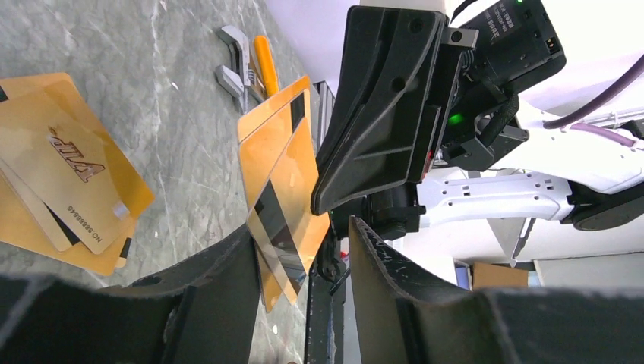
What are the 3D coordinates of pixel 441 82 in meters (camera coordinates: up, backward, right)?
(0.063, -0.203, 0.075)

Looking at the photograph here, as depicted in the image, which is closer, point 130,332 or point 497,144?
point 130,332

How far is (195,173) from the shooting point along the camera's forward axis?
28.7 cm

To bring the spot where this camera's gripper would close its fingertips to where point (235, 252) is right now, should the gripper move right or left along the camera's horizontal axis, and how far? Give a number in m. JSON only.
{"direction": "left", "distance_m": 0.020}

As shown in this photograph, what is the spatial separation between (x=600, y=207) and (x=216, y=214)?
1.484 ft

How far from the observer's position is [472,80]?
11.23 inches

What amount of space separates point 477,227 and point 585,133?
1648 mm

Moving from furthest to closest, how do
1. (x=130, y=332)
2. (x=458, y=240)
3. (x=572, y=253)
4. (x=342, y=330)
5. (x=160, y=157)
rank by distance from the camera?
(x=572, y=253) > (x=458, y=240) > (x=342, y=330) > (x=160, y=157) > (x=130, y=332)

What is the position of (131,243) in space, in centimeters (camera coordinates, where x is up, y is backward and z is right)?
(-4.0, -21.9, -12.7)

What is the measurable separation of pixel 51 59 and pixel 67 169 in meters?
0.073

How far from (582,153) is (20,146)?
18.24 inches

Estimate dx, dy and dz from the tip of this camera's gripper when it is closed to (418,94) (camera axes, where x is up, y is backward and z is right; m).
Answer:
(0.070, -0.042, 0.063)

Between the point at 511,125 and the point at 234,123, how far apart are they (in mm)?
283

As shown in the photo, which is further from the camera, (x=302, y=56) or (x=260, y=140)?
(x=302, y=56)

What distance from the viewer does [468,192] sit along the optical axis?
0.457m

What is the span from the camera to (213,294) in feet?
0.251

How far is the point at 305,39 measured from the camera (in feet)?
1.898

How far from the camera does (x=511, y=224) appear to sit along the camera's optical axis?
758 millimetres

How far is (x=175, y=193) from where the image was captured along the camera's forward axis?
26.1 centimetres

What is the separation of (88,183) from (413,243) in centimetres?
211.2

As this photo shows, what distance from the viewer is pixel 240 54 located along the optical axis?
36.6cm

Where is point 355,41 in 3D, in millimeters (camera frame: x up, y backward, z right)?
(83, -190, 20)

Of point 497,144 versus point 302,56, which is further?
point 302,56

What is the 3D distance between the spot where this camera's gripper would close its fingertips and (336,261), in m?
0.380

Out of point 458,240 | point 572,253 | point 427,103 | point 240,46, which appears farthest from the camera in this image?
point 572,253

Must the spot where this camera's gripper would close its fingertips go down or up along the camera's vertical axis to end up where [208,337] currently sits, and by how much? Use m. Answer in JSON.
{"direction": "down", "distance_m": 0.018}

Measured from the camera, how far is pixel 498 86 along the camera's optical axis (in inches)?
10.53
